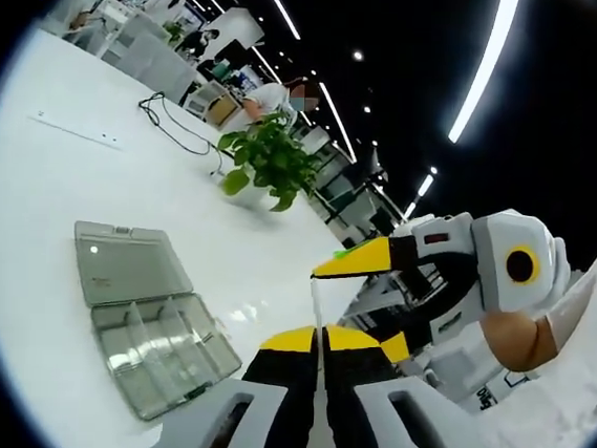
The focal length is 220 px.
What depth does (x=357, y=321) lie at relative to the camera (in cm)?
274.4

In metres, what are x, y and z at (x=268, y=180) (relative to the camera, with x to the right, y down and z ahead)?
(-0.094, -0.131, 0.662)

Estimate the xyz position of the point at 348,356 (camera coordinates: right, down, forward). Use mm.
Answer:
(19, 51, 73)

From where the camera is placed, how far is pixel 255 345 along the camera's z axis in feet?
1.091

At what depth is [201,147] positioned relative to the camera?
79.3 cm

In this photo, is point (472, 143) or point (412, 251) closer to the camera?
point (412, 251)

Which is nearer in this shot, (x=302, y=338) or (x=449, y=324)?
(x=302, y=338)

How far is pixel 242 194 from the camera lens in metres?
0.686

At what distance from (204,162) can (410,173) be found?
4.701 m

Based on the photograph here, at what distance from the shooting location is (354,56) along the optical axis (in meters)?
2.948

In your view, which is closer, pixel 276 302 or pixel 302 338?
pixel 302 338

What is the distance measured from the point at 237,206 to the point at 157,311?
1.678ft

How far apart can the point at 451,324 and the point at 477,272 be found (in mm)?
47

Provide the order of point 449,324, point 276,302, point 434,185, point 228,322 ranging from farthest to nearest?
point 434,185 → point 276,302 → point 228,322 → point 449,324

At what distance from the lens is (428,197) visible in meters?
4.415

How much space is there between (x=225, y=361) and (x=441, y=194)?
4.822 meters

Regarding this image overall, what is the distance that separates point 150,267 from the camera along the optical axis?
0.252 meters

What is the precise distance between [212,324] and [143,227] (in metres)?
0.206

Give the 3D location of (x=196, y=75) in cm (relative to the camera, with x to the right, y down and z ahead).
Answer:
(-55.9, -78.5, 88.5)

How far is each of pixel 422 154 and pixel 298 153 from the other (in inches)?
154.55

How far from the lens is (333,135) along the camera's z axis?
18.092 ft

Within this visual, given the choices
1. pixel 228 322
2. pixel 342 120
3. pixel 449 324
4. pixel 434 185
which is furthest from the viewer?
pixel 342 120

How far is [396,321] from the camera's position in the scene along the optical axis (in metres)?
0.127
